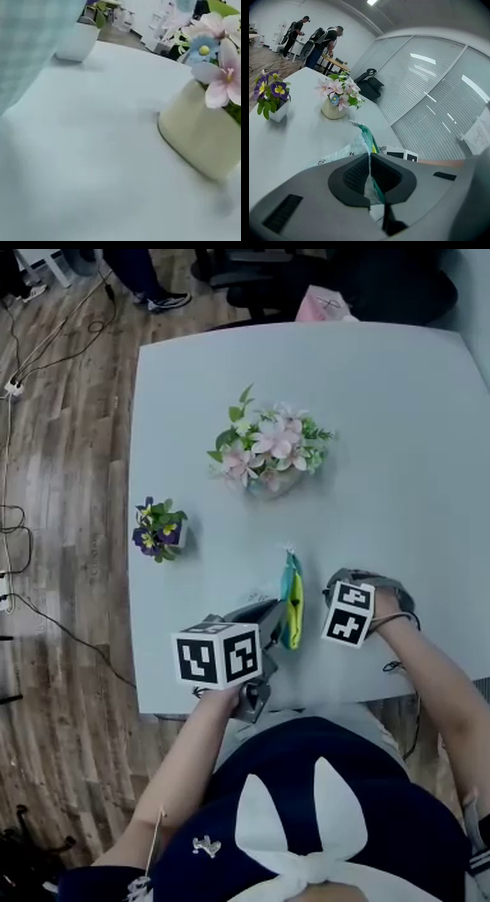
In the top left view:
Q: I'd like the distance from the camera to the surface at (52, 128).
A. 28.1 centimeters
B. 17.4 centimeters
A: B
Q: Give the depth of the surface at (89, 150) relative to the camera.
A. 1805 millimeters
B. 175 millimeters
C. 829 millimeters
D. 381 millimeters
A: B
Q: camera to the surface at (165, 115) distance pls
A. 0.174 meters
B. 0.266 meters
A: B
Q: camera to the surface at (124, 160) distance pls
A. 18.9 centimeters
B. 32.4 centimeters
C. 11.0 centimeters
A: A
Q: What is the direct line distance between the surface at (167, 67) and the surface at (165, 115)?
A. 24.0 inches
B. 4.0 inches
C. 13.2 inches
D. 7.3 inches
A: C
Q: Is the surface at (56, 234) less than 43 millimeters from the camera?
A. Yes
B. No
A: B
